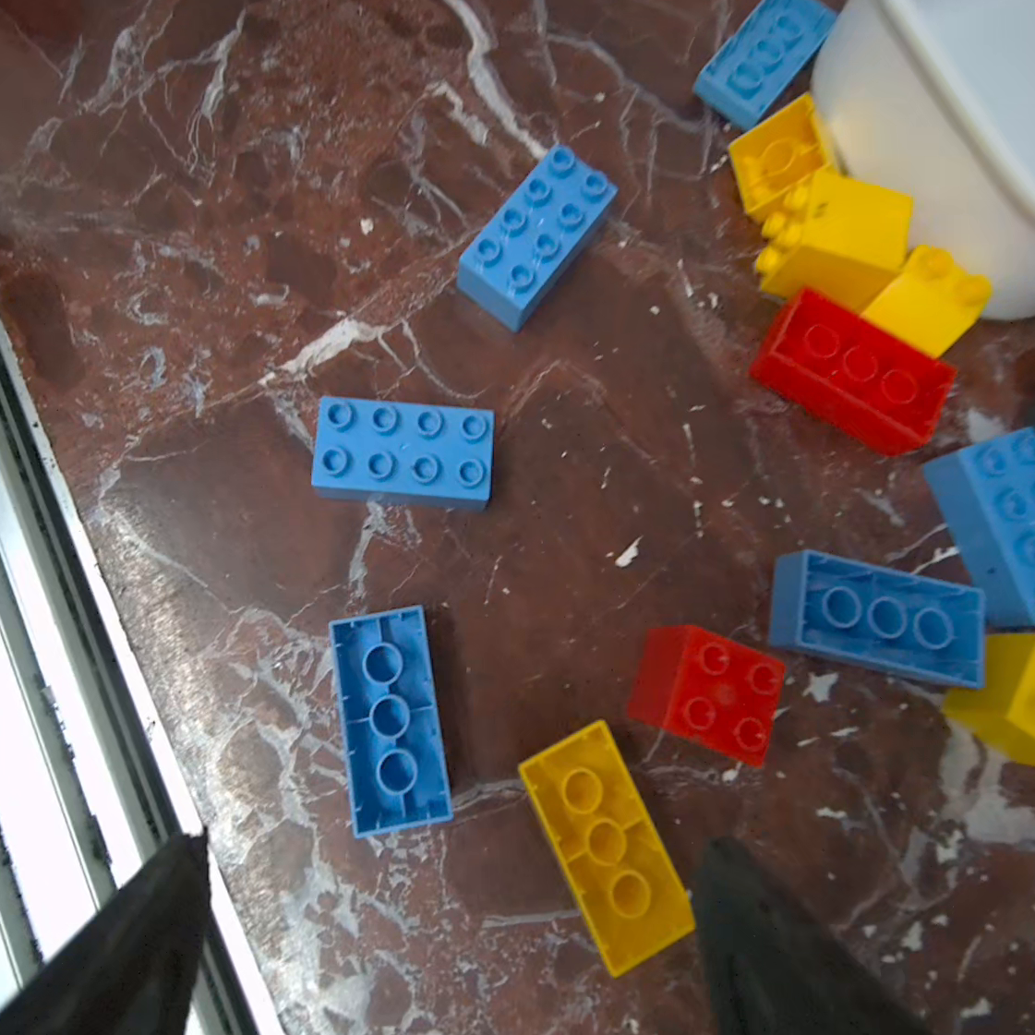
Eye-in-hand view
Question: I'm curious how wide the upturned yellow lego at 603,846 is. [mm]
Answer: I'd estimate 33mm.

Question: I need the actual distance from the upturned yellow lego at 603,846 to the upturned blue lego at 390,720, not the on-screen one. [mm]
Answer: Just about 79mm.

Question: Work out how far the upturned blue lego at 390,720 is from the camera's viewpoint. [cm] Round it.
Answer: About 21cm.

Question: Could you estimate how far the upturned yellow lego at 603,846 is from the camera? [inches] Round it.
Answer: It's 8in away.

